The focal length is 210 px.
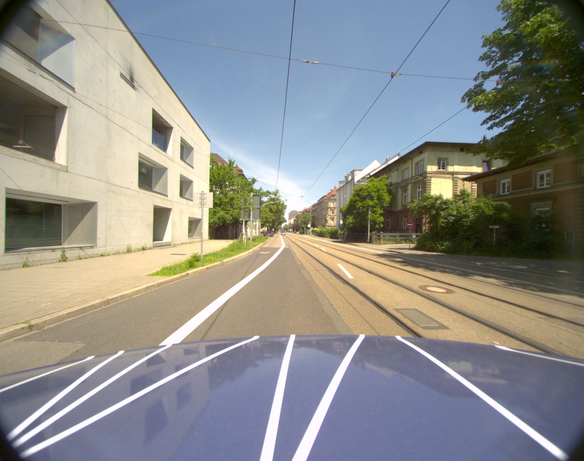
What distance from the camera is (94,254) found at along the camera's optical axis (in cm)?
981

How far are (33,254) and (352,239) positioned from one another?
35845 mm

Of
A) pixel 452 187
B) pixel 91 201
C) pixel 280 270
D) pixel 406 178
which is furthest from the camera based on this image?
pixel 406 178

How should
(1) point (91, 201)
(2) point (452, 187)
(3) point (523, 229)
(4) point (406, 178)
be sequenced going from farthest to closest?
(4) point (406, 178), (2) point (452, 187), (3) point (523, 229), (1) point (91, 201)

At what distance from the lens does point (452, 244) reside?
15988 mm

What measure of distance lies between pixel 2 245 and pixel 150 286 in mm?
5283

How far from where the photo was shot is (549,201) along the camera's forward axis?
14990 millimetres

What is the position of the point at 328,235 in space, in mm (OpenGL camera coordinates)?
(9710, -637, -56461)

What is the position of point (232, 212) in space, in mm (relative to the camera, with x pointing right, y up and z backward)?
(-8258, 2791, -27803)

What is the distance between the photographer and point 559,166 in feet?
47.7

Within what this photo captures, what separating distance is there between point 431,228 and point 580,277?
10882mm

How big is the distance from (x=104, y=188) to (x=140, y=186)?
3.58 m

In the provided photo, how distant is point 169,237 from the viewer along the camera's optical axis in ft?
54.4

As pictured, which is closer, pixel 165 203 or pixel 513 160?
pixel 513 160

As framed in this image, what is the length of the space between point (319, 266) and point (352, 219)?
23.1 metres

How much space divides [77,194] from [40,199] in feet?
4.55

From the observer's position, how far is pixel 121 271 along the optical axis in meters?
7.80

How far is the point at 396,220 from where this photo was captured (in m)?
33.3

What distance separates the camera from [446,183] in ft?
87.2

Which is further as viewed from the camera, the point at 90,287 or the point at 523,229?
the point at 523,229

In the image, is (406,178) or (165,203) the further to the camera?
(406,178)

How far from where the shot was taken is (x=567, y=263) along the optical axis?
36.8 feet

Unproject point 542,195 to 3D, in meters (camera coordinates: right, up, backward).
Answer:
(18.75, 2.77, -15.40)
